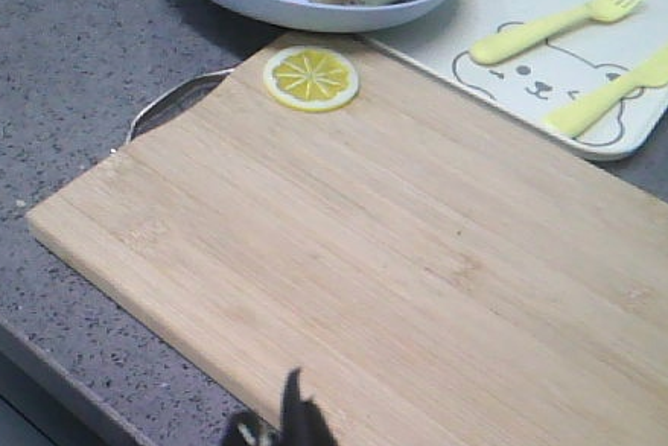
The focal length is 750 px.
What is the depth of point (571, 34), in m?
0.526
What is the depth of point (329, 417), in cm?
31.8
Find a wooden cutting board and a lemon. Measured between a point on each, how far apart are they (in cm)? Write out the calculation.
Wooden cutting board: pixel (519, 335), depth ~ 35.0 cm
Lemon: pixel (314, 79), depth ~ 45.0 cm
Difference in the image plane ~ 16.9 cm
Depth difference = 45.0 - 35.0 = 10.0 cm
Straight-line distance = sqrt(difference in the image plane**2 + depth difference**2) = sqrt(16.9**2 + 10.0**2) = 19.6 cm
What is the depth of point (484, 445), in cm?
31.5
